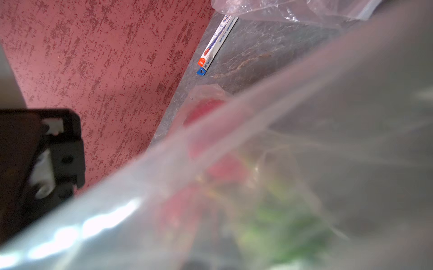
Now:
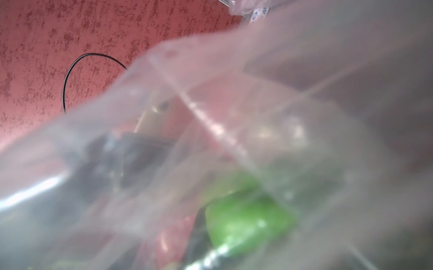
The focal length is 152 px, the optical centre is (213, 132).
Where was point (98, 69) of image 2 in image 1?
[46, 6]
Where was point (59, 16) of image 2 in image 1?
out of view
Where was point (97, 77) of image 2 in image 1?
[44, 16]
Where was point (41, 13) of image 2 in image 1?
out of view
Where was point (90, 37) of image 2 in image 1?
out of view
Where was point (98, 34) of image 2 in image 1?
out of view
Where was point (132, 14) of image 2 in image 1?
out of view
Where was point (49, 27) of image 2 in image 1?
out of view
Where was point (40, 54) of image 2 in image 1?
out of view
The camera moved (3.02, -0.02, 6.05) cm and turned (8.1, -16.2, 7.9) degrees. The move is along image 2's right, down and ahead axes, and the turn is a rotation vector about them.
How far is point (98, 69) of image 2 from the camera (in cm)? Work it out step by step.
Match in image 1: (46, 6)
Lens distortion: small, but non-square pixels can throw off triangulation
Depth by eye ≈ 49.5 cm
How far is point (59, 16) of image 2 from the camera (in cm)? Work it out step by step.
Match in image 1: out of view, so can't triangulate
Depth by eye ≈ 44.6 cm
